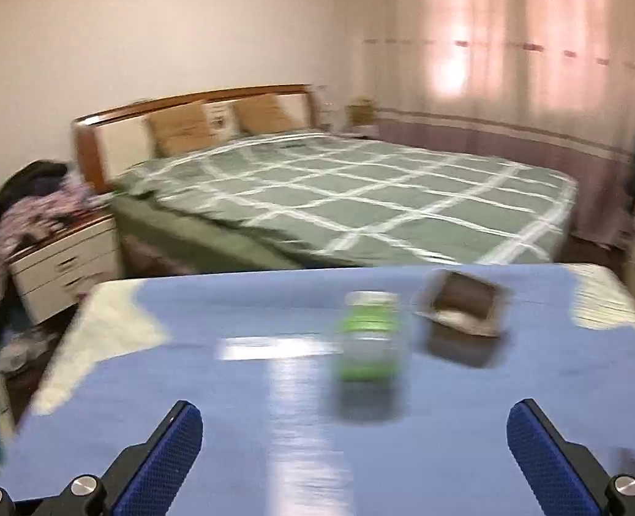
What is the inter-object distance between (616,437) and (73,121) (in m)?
2.450

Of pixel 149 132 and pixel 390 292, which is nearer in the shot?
pixel 390 292

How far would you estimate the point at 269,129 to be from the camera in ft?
8.366

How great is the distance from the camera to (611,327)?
0.292 m

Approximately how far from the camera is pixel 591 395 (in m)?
0.225

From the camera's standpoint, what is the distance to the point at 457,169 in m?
1.804

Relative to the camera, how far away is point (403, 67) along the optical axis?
9.890ft

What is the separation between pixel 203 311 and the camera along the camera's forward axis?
355 mm

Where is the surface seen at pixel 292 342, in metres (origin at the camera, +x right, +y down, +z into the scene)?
(-0.022, 0.072, 0.321)

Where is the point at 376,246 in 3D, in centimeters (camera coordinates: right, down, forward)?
(14.5, -2.9, 91.8)

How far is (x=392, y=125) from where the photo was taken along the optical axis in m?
3.272

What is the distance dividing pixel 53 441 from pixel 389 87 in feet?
11.534

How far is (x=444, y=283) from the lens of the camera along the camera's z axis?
333 mm

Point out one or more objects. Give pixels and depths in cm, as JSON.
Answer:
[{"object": "blue-covered table", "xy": [415, 512], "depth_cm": 17.0}, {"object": "dark small tray", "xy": [464, 311], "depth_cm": 32.4}, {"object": "green-labelled bottle", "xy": [367, 344], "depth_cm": 25.1}, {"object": "white strip", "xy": [274, 350], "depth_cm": 31.3}, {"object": "nightstand", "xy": [66, 267], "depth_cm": 155.3}, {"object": "green checked cover", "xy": [354, 200], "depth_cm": 132.5}]

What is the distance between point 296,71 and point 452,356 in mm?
3074

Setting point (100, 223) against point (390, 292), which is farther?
point (100, 223)

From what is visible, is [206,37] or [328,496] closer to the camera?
[328,496]

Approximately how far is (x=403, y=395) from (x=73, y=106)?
7.576 feet
